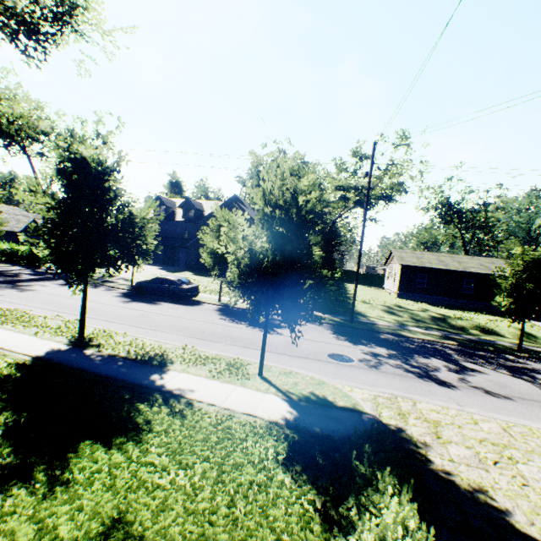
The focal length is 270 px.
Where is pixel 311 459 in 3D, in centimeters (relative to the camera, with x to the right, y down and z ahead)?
(77, 353, 505)

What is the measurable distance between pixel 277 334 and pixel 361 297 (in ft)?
61.4

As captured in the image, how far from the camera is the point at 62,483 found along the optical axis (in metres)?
3.68

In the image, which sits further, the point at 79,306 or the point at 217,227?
the point at 217,227

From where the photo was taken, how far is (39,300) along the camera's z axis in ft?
49.0

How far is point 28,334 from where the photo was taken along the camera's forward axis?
957 cm

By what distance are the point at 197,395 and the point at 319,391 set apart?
344 centimetres

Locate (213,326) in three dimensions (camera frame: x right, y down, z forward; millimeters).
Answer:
(-2900, 2857, 13750)

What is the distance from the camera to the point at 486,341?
17.4 meters

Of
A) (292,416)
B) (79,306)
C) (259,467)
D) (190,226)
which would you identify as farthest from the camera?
(190,226)

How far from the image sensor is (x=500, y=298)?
1561cm

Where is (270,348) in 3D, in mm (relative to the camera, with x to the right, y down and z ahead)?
(18, 3299, 11414)

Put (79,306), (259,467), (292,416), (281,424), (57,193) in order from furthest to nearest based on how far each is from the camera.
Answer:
(79,306)
(57,193)
(292,416)
(281,424)
(259,467)

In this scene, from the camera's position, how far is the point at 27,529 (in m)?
2.94

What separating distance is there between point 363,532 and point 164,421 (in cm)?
397

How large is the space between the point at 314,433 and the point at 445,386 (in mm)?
6332

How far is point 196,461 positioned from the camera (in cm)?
450

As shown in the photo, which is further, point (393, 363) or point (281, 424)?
point (393, 363)

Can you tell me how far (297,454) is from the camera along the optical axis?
5.12 metres

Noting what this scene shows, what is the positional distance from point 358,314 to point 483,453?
1655cm

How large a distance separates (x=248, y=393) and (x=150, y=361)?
11.4 feet

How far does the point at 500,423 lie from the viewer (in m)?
7.32

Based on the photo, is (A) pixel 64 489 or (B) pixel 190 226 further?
(B) pixel 190 226
